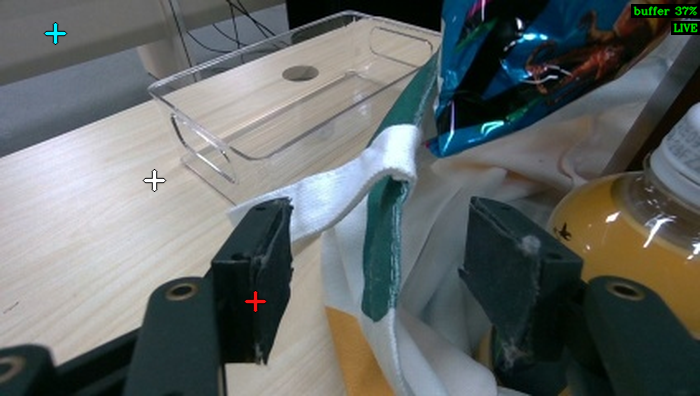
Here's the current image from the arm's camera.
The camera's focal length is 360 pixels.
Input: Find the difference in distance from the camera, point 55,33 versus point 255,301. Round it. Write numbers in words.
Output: forty-three inches
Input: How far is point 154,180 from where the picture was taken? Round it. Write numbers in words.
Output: thirteen inches
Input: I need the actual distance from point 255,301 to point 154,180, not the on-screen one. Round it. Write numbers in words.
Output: twelve inches
